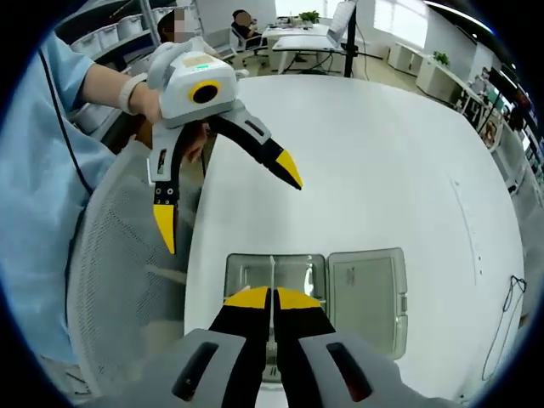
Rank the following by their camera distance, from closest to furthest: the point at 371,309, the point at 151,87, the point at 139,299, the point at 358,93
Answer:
the point at 151,87 < the point at 371,309 < the point at 139,299 < the point at 358,93

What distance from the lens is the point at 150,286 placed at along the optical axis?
0.752 feet

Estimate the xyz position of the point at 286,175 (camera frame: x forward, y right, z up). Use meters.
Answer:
(0.203, 0.015, 0.037)

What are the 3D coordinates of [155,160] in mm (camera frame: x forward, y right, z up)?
(145, -114, 46)

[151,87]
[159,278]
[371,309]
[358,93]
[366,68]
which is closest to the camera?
[151,87]

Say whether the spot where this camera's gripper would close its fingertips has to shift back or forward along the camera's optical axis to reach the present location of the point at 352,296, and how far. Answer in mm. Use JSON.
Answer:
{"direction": "forward", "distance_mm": 58}

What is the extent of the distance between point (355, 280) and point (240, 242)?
16.8 cm

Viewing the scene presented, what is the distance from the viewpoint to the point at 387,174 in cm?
29.0

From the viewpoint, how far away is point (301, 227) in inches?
10.22

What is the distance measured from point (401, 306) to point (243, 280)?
0.717 ft

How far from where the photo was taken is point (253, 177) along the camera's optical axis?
0.31 metres

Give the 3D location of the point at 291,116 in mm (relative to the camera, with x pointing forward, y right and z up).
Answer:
(385, 44, 217)

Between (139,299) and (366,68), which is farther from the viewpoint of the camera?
(366,68)

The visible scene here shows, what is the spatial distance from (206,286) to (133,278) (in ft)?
0.41

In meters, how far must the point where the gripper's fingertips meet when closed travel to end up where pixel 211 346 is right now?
0.08

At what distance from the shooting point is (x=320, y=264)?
201mm

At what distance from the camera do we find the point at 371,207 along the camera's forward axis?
262mm

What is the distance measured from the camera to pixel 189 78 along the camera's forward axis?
3.95 inches

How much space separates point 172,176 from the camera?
0.15 meters

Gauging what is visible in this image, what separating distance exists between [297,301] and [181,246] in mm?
260

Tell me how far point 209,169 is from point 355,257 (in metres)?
0.29

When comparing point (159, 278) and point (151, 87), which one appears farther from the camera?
point (159, 278)

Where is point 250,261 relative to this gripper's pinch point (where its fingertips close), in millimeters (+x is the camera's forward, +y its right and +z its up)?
(81, -30, -2)

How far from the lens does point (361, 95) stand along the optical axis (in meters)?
0.43

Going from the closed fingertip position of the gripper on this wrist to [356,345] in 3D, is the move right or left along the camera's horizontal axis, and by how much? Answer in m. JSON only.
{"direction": "right", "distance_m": 0.027}

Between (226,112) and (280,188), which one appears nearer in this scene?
(226,112)

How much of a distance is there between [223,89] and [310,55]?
138.24 inches
